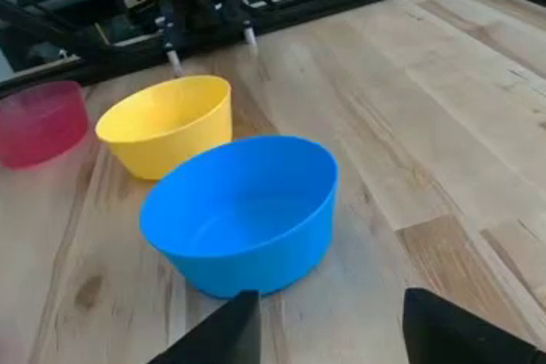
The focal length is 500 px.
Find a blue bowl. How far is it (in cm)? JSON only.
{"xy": [237, 214], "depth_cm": 34.9}
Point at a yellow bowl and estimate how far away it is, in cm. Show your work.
Position in the image: (162, 144)
Endpoints: (114, 154), (229, 91)
Apparent size = √((229 − 114)² + (154 − 91)²) = 131 px
True size ≈ 10.8 cm
Distance = focal length × true size ÷ apparent size = 500 × 10.8 ÷ 131 = 41.2 cm
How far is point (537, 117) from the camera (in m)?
0.37
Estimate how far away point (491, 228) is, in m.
0.29
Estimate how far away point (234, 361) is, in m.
0.08
